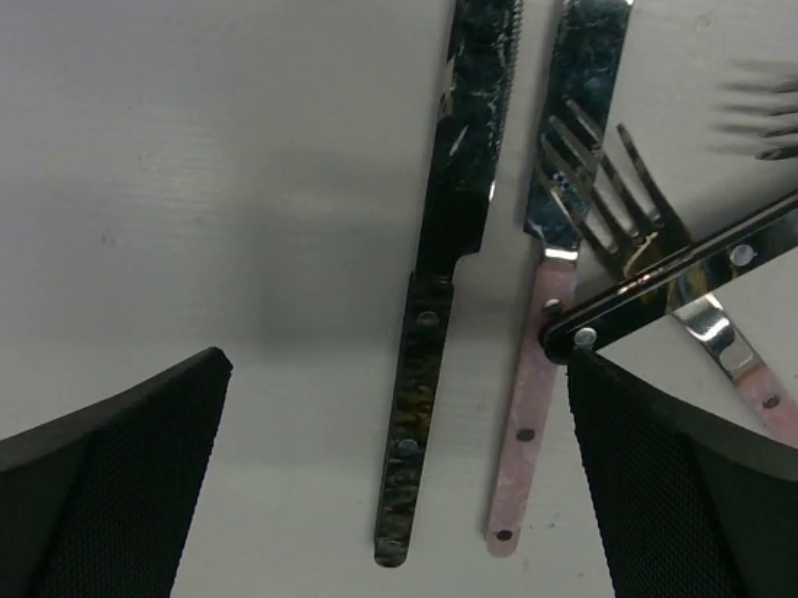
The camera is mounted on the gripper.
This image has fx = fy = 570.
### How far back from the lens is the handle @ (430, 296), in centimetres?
I'd estimate 16.1 cm.

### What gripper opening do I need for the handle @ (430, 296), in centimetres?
1.2 cm or so.

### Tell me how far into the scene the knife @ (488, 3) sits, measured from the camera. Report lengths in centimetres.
Somewhere near 13.2 cm.

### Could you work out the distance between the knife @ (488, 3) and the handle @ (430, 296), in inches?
3.0 in or so.

